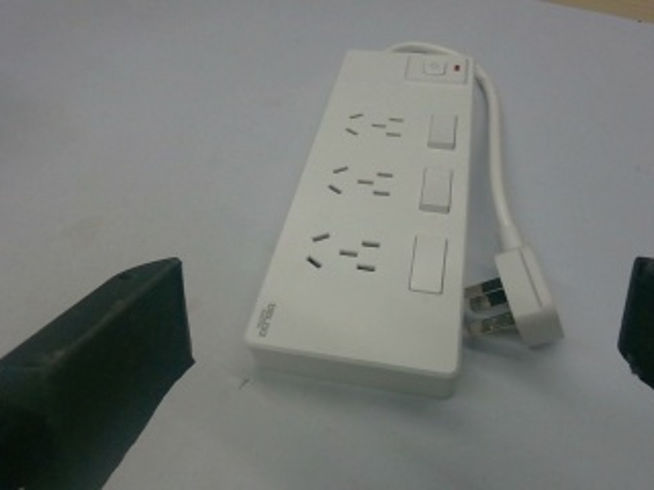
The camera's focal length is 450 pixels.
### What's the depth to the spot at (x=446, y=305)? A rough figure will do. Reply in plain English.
The distance from the camera to the spot at (x=446, y=305) is 178 mm.

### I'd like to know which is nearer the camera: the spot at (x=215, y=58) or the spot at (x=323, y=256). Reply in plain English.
Of the two, the spot at (x=215, y=58) and the spot at (x=323, y=256), the one nearest the camera is the spot at (x=323, y=256).

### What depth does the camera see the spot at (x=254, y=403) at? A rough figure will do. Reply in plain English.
Along the camera's viewing axis, the spot at (x=254, y=403) is 189 mm out.

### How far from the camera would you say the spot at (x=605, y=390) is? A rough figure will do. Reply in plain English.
The spot at (x=605, y=390) has a depth from the camera of 174 mm.

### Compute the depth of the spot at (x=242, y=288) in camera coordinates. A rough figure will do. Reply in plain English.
Relative to the camera, the spot at (x=242, y=288) sits at a depth of 224 mm.

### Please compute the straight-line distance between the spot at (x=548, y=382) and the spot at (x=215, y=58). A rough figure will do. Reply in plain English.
The spot at (x=548, y=382) and the spot at (x=215, y=58) are 324 mm apart.

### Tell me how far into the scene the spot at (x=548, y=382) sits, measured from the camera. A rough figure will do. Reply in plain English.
The spot at (x=548, y=382) sits 179 mm from the camera.

